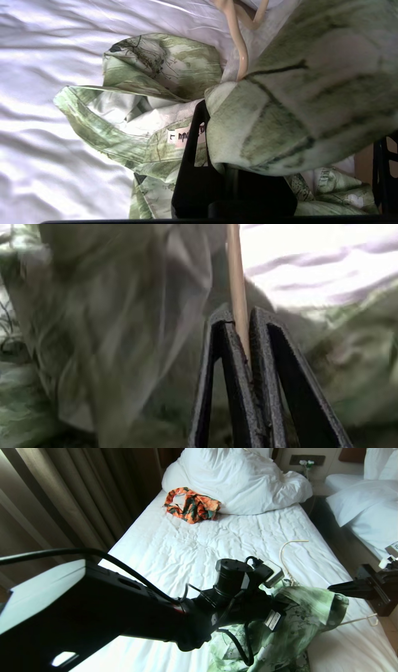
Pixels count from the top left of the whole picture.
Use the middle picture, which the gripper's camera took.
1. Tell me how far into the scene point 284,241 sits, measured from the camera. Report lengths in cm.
42.6 cm
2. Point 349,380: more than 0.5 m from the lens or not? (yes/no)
no
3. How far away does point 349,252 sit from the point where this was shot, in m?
0.409 m
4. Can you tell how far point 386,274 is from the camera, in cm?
38.9 cm
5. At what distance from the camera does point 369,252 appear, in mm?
406 mm
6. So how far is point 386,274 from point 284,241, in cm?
9.8 cm
